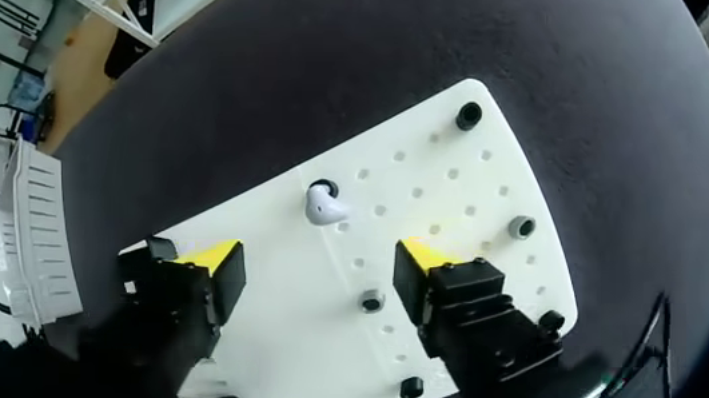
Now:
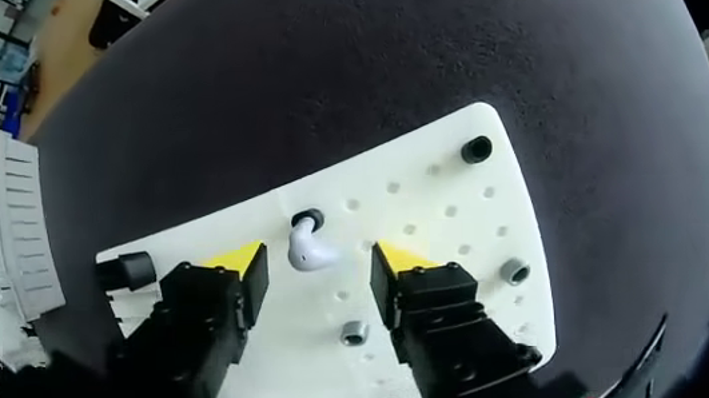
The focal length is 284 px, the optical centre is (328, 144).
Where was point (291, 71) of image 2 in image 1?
[305, 68]
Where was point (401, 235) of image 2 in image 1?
[410, 199]
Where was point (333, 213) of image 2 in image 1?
[346, 183]
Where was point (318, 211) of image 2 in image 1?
[333, 182]
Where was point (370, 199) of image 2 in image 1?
[379, 168]
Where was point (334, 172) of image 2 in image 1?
[346, 147]
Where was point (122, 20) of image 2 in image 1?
[137, 51]
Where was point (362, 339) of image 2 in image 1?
[380, 305]
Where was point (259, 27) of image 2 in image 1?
[276, 34]
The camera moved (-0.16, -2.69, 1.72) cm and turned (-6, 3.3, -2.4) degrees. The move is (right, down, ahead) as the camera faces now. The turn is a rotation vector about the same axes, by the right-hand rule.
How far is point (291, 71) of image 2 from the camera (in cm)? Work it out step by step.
Same point in image 1: (305, 68)
Lens distortion: small
Corrected for the turn = (305, 68) rotated by (6, -3.3, 2.4) degrees = (291, 33)
Shift in y = 33 - 71 = -38 px
Pixels from centre = 33 - 144 = -111 px
Depth = (focal length * move down - pixels from centre * move ahead) / shift = (284 * (-2.69) - (-111) * 1.72) / (-38) = (-763.96 - (-190.92)) / (-38) = -573.04 / (-38) = 15.1 cm
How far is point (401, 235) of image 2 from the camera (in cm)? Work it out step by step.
Same point in image 1: (410, 199)
Lens distortion: small
Corrected for the turn = (410, 199) rotated by (6, -3.3, 2.4) degrees = (390, 171)
Shift in y = 171 - 235 = -64 px
Pixels from centre = 171 - 144 = 27 px
Depth = (focal length * move down - pixels from centre * move ahead) / shift = (284 * (-2.69) - 27 * 1.72) / (-64) = (-763.96 - 46.44) / (-64) = -810.4 / (-64) = 12.7 cm
